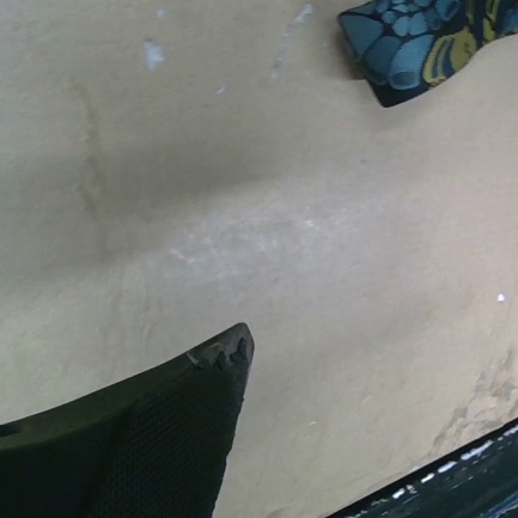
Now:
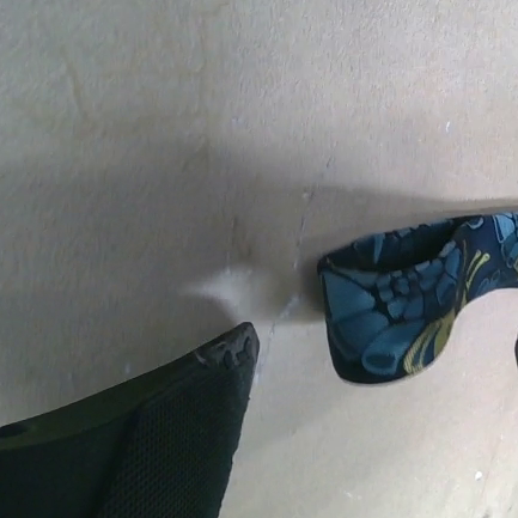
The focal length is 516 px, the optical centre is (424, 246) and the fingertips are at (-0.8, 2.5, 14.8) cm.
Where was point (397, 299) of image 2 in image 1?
[400, 19]
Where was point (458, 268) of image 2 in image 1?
out of view
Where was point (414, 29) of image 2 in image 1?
out of view
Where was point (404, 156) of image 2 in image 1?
out of view
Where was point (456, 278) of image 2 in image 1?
out of view
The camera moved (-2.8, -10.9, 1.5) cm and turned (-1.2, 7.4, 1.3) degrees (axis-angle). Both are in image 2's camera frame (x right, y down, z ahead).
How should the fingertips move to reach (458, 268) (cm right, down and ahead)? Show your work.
Same point in image 1: out of view, so can't triangulate
Depth ≈ 19.1 cm
Right of the camera = (x − centre x) × depth / focal length = (458 − 424) × 19.1 / 516 = 1.3 cm
Down from the camera = (y − centre y) × depth / focal length = (268 − 246) × 19.1 / 516 = 0.8 cm
Offset = (right, down, depth) − fingertips = (1.3, 0.8, 19.1) − (-0.8, 2.5, 14.8) = (2.1, -1.7, 4.3) cm
Would closing now pinch that exact spot? no
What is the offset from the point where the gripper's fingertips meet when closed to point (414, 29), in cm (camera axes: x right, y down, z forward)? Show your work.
Same point in image 1: out of view, so can't triangulate
Depth ≈ 16.7 cm
Right of the camera = (x − centre x) × depth / focal length = (414 − 424) × 16.7 / 516 = -0.3 cm
Down from the camera = (y − centre y) × depth / focal length = (29 − 246) × 16.7 / 516 = -7.0 cm
Offset = (right, down, depth) − fingertips = (-0.3, -7.0, 16.7) − (-0.8, 2.5, 14.8) = (0.5, -9.5, 1.9) cm
Would closing now pinch that exact spot? no
